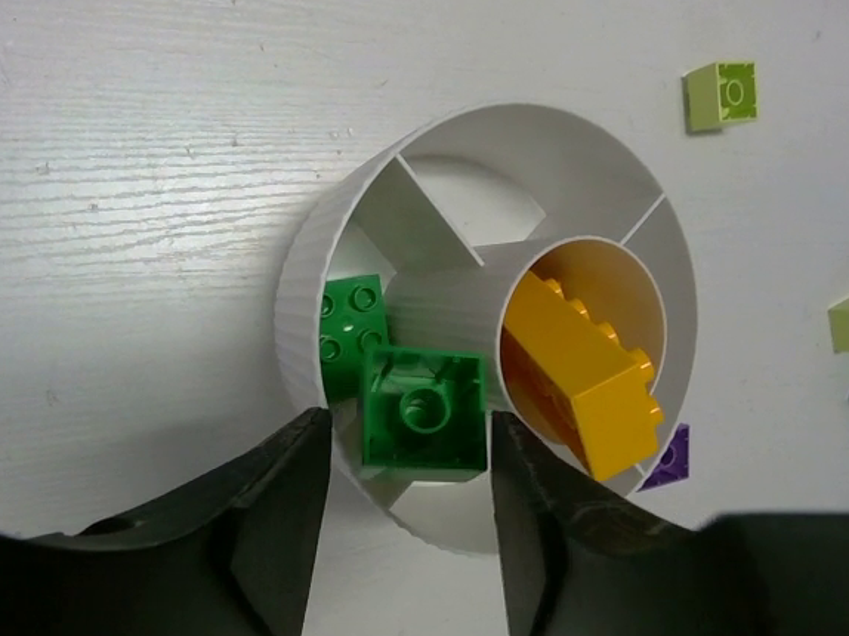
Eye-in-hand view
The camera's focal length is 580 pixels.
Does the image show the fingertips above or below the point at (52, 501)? In the image, the fingertips are above the point at (52, 501).
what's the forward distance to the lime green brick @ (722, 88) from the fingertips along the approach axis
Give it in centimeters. 23.4 cm in the pointing direction.
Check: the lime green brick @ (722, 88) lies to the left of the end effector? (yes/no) no
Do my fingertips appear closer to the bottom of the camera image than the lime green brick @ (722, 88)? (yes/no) Yes.
